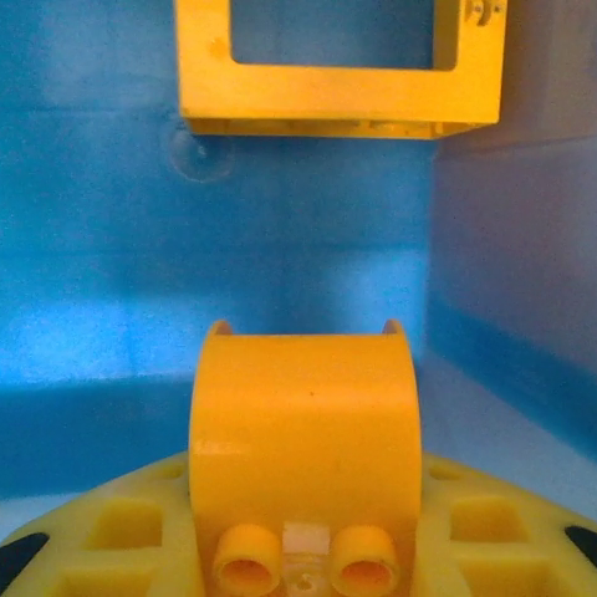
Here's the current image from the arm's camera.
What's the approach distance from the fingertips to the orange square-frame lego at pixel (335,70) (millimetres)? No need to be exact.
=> About 33 mm along the axis.
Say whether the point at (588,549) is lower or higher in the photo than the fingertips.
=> The point at (588,549) is lower in the photo.
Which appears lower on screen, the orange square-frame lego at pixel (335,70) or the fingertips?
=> In the 2D image, the fingertips appear lower than the orange square-frame lego at pixel (335,70).
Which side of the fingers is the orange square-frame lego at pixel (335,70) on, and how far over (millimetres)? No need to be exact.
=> About 5 mm right.
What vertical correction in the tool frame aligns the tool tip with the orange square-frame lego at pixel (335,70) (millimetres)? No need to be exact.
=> 71 mm up.
